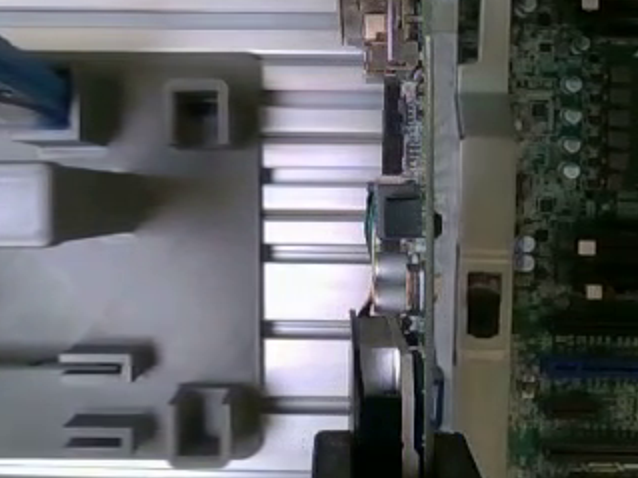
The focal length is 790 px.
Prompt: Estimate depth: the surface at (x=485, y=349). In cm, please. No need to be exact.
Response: 24 cm

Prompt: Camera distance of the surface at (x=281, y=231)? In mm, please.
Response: 406 mm

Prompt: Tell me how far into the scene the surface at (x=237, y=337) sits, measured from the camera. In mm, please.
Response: 405 mm

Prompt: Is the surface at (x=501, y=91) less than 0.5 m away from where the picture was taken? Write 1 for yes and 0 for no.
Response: 1

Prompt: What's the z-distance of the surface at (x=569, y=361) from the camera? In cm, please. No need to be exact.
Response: 38 cm

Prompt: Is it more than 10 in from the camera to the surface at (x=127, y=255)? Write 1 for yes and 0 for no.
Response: 1

